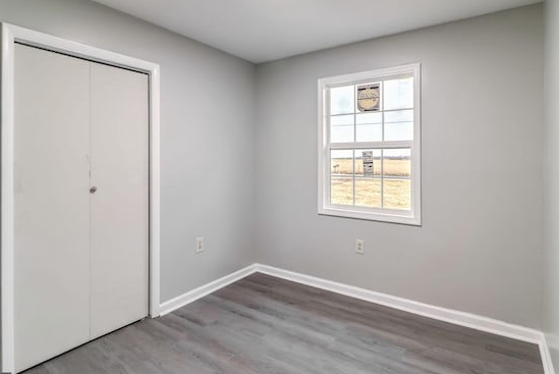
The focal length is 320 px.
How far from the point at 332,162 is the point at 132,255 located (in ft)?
6.83

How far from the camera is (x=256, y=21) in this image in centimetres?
259

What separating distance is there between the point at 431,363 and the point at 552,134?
5.34 feet

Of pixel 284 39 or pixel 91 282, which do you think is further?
pixel 284 39

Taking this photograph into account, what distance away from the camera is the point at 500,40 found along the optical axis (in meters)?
2.47

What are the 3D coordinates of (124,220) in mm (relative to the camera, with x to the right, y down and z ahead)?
(-1238, 266, 2531)

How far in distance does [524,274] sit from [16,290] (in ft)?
11.4

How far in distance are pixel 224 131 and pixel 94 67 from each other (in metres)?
1.39

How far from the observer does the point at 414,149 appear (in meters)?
2.87

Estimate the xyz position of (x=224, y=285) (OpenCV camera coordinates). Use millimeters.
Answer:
(-589, 1045, 3429)

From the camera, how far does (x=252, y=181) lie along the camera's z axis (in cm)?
383

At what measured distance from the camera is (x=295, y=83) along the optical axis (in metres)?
3.48

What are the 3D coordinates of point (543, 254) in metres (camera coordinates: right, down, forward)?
(1.86, 0.47, 2.37)

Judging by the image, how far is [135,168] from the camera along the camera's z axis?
2.58 meters

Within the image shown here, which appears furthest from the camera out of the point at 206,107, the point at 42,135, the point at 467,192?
the point at 206,107

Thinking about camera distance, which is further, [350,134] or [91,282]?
[350,134]

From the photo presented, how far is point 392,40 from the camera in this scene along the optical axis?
2901 millimetres

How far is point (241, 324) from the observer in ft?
8.67

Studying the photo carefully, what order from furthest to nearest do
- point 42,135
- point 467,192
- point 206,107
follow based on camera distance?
1. point 206,107
2. point 467,192
3. point 42,135

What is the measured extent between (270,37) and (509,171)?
2.25 m

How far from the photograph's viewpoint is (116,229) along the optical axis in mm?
2480

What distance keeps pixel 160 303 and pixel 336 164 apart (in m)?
2.12

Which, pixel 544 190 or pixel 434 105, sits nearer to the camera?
pixel 544 190
